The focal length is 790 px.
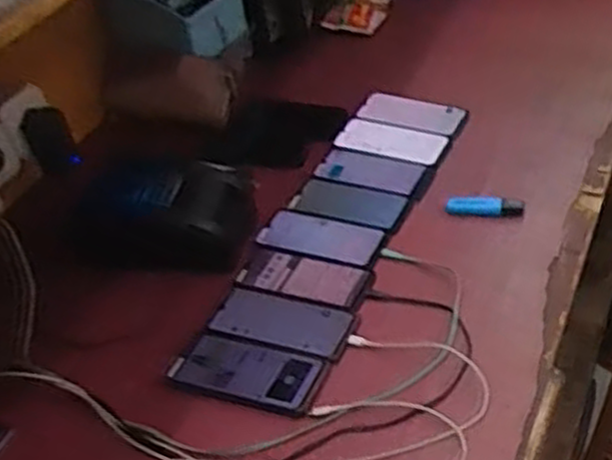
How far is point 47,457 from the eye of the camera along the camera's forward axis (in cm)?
88.9

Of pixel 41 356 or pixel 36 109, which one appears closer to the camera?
pixel 41 356

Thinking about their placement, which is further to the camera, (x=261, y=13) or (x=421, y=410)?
(x=261, y=13)

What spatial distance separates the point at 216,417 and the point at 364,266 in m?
0.27

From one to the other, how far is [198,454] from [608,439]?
84.3 centimetres

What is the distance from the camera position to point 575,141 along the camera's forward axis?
1183 mm

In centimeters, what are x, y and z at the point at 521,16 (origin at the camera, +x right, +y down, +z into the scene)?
(42.4, -41.4, 156.7)

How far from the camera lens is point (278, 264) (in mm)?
1074

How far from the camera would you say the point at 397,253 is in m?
1.06

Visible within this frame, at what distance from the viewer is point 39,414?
0.96 m

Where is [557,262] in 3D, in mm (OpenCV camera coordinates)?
(323, 39, 988)

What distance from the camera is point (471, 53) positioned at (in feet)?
4.88

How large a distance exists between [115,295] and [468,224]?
0.47 meters

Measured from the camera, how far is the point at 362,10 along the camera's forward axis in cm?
156.9

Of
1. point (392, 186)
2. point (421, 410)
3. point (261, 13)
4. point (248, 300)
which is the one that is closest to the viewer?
point (421, 410)

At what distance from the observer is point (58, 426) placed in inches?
36.71

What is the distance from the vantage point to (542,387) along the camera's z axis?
0.82 meters

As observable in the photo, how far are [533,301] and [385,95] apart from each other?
52.0 cm

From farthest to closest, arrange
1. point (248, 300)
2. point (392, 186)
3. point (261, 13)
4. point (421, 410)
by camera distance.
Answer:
point (261, 13), point (392, 186), point (248, 300), point (421, 410)

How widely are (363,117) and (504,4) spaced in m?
0.49

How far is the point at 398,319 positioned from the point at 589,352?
0.84 metres

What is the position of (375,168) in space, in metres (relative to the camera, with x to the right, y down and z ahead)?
(0.109, -0.090, 1.227)

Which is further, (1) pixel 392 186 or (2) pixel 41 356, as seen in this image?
(1) pixel 392 186
